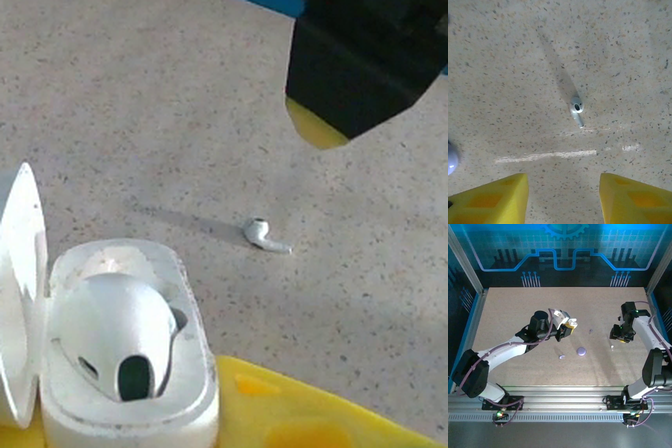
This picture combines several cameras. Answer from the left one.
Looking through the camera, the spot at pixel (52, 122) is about 43.2 centimetres away.
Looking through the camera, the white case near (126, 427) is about 6.2 centimetres away.
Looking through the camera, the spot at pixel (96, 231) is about 37.9 centimetres away.
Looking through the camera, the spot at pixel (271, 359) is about 35.4 centimetres away.
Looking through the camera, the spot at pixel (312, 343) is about 36.7 centimetres away.
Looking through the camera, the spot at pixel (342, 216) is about 44.0 centimetres away.
